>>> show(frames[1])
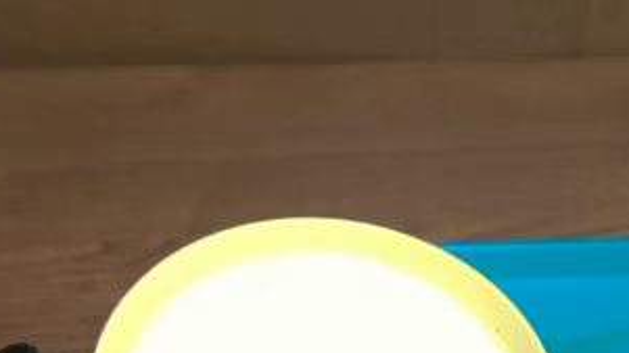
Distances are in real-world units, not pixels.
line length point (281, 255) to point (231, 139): 17 centimeters
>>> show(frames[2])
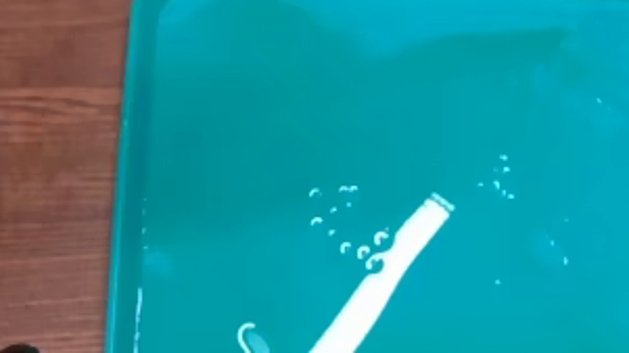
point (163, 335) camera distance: 34 centimeters
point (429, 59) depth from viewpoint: 42 centimeters
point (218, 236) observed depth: 36 centimeters
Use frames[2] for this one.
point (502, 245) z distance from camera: 38 centimeters
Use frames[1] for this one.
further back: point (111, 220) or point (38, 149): Point (38, 149)
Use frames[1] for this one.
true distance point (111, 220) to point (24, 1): 26 centimeters
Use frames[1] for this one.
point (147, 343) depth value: 30 centimeters
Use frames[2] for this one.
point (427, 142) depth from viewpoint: 40 centimeters
